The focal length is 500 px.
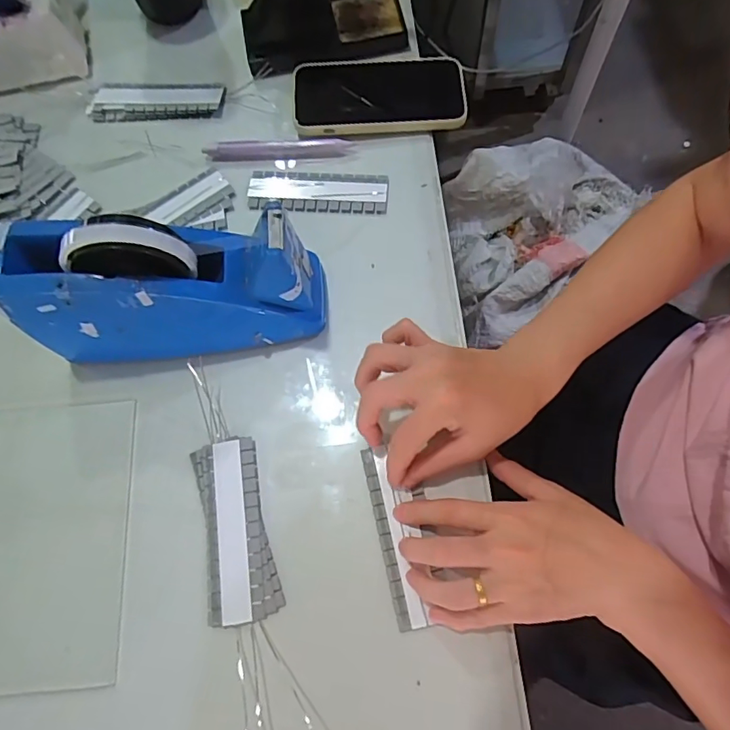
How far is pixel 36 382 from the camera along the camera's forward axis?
16.50 inches

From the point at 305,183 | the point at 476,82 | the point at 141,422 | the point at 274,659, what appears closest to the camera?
the point at 274,659

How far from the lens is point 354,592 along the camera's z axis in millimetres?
351

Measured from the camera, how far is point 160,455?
391 mm

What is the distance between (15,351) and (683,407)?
53.5cm

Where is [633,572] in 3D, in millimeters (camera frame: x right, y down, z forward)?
(160, 123, 292)

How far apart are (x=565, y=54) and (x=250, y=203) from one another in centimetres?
123.0

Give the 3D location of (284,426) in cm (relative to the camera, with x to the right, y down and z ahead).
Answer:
(-6.2, 4.8, 39.3)

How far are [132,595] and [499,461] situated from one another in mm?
278

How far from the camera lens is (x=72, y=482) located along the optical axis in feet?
1.270

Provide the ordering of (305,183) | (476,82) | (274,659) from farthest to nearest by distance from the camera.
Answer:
(476,82)
(305,183)
(274,659)

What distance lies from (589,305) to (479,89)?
1313 mm

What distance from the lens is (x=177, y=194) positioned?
46.9 cm

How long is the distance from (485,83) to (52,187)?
131.0cm

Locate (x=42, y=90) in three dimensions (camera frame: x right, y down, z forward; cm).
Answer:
(-31.9, -27.2, 51.6)

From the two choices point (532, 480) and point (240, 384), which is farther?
point (240, 384)

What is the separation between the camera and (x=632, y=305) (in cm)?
37.5

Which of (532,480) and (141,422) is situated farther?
(141,422)

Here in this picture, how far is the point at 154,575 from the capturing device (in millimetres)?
360

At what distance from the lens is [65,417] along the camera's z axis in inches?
16.07

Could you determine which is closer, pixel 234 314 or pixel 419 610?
pixel 419 610

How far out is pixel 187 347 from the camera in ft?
1.339

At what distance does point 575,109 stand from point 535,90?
14.84 inches
